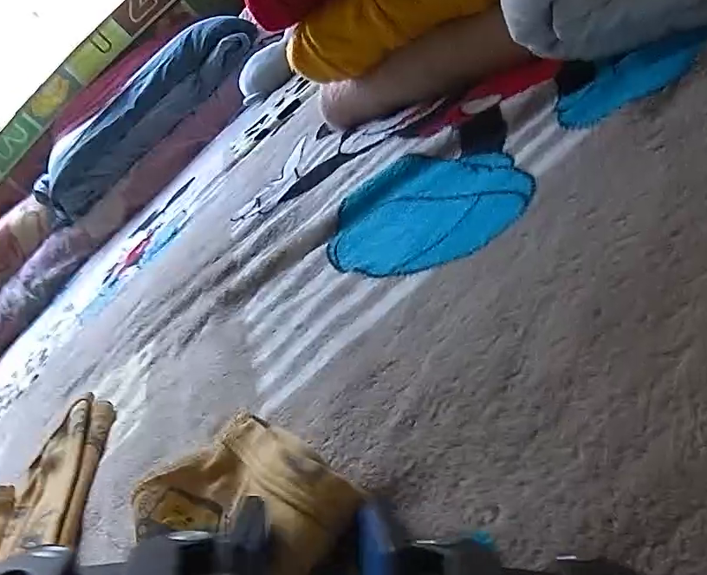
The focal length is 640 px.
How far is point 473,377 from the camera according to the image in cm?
16.3

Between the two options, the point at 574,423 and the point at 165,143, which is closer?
the point at 574,423

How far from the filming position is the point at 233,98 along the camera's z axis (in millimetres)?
1247

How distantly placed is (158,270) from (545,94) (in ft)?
1.257

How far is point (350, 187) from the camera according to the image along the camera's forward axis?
1.165 feet

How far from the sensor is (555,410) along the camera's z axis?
135 millimetres

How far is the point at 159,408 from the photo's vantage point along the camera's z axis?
317mm

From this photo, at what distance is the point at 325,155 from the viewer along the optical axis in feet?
1.450

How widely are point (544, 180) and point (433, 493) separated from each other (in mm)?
117

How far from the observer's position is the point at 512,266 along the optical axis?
0.614 ft

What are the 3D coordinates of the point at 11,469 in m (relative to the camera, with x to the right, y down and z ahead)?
(-0.281, 0.145, 0.462)

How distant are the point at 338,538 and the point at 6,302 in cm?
140.5

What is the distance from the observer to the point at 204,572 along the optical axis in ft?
0.293

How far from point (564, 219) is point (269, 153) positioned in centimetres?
46.1

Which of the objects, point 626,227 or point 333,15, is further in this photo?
point 333,15

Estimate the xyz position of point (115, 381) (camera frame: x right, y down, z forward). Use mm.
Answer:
(-161, 61, 412)

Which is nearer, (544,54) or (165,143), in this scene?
(544,54)
